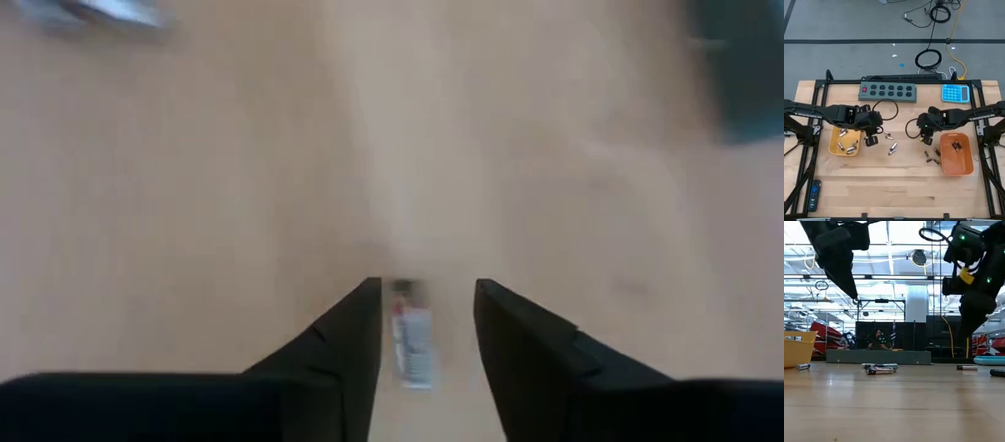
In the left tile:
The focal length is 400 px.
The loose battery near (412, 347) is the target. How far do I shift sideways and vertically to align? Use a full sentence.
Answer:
To line the gripper up with the loose battery near (412, 347), it should move 4 mm left and 48 mm down.
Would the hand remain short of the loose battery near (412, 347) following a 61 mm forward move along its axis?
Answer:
No
